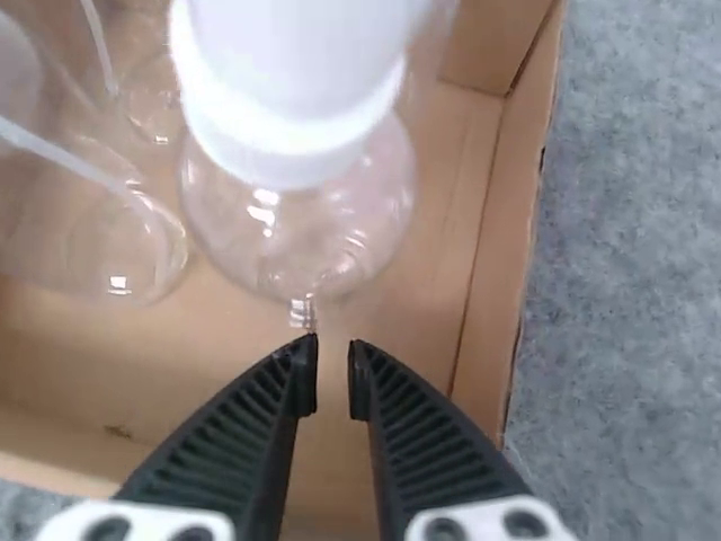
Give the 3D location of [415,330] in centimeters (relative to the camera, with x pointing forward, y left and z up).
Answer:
(17.4, -1.5, -2.0)

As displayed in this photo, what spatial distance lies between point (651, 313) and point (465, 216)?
0.244 feet

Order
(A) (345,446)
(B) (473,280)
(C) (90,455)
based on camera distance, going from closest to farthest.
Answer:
(C) (90,455) < (A) (345,446) < (B) (473,280)

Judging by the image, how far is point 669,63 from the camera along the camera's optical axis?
0.22m

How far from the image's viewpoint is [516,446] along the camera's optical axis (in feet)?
0.54

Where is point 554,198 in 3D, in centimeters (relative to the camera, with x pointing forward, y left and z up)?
(19.5, -7.1, 2.8)

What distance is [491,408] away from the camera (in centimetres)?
12.4

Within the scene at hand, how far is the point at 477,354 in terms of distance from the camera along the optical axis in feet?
0.49

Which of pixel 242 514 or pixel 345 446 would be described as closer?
pixel 242 514

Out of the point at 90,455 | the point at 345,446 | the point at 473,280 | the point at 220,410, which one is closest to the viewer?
the point at 220,410

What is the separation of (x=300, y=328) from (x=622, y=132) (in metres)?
0.15

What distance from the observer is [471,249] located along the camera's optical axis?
185 millimetres

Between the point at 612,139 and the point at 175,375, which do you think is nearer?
the point at 175,375

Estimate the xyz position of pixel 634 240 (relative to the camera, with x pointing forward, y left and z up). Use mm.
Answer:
(192, -99, 11)

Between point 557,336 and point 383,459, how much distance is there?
10.7 centimetres

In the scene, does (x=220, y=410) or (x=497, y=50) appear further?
(x=497, y=50)

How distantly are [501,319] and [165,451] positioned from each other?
0.09 metres

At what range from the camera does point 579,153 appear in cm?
20.3

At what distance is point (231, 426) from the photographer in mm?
93

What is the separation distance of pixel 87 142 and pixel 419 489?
17.1 cm

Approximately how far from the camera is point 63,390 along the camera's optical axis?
6.25 inches

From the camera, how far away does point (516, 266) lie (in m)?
0.13

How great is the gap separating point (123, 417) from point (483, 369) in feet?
0.36
